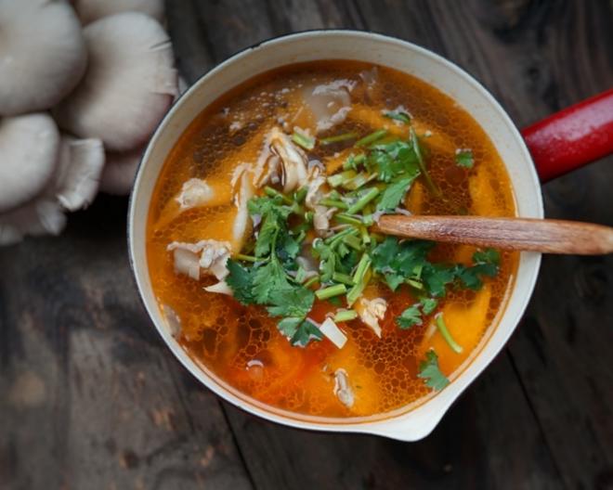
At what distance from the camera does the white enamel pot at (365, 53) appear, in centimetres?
51.4 centimetres.
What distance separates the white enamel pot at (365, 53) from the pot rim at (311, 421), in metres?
0.147 metres.
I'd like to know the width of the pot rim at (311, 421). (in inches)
6.1 inches.
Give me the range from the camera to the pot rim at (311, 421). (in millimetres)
507 millimetres.
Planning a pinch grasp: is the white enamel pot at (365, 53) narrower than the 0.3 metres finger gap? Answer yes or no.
Yes.
